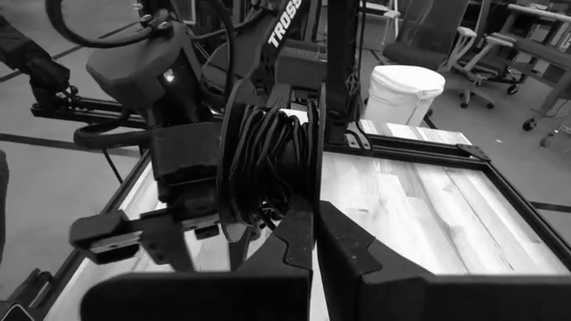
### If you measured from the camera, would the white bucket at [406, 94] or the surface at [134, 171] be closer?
surface at [134, 171]

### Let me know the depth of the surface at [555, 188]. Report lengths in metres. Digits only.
2.088

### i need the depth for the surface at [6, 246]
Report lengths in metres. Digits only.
1.180

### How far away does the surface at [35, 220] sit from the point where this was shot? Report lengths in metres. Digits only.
1.291

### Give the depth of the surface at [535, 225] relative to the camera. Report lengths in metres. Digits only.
0.528

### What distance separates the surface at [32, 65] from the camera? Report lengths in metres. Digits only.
0.529

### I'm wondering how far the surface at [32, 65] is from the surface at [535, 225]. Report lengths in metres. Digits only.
0.979

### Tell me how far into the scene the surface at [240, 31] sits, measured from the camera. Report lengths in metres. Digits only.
0.319

